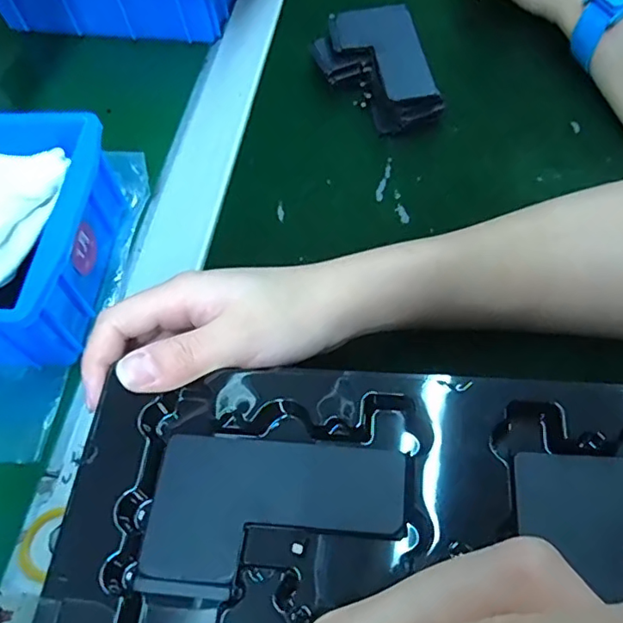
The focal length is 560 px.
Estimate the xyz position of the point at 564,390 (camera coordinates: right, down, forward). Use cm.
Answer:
(9.9, 3.1, 21.3)

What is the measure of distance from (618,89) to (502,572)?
356 mm

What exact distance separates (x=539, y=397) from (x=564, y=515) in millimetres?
45

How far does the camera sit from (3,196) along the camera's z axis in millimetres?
303

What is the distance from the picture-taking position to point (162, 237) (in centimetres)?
36.1

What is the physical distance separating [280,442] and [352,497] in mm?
36

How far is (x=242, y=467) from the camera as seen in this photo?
0.712 ft

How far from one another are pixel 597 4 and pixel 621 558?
1.071 ft

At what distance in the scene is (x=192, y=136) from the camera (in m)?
0.402

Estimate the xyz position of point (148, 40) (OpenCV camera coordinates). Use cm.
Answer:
(-13.1, -21.8, 46.7)

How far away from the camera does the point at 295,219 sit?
355 millimetres

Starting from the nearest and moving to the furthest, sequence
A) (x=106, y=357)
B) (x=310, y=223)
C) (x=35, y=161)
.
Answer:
1. (x=106, y=357)
2. (x=35, y=161)
3. (x=310, y=223)

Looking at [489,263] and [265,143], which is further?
[265,143]

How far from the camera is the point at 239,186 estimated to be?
369 mm

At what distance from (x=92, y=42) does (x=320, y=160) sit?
246 millimetres

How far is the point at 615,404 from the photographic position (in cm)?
20.8

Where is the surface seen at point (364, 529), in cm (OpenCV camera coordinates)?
(1.9, 8.0, 20.0)

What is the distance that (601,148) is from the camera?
1.169 feet

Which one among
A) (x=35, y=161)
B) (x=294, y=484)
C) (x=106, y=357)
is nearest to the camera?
(x=294, y=484)

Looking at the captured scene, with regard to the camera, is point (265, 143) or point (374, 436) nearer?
point (374, 436)

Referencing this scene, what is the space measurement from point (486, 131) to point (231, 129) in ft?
0.569

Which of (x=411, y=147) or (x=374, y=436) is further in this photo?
(x=411, y=147)

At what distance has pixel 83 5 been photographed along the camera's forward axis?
44.9 cm
